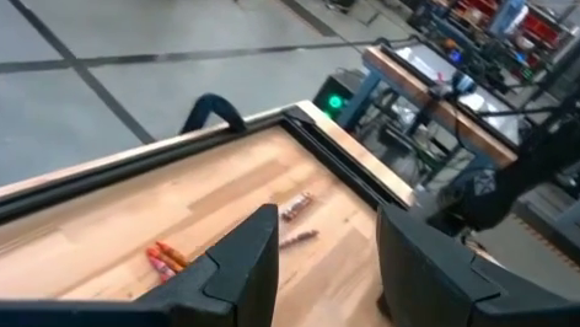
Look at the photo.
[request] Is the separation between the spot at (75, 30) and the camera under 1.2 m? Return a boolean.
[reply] false
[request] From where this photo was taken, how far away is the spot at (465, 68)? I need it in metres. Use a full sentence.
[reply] Measured from the camera, the spot at (465, 68) is 1.540 m away.
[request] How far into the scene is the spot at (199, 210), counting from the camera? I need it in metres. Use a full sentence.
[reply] The spot at (199, 210) is at a depth of 0.533 m.
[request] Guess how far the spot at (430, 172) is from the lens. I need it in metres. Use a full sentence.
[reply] From the lens, the spot at (430, 172) is about 2.804 m away.
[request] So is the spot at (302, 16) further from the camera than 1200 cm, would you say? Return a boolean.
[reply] false
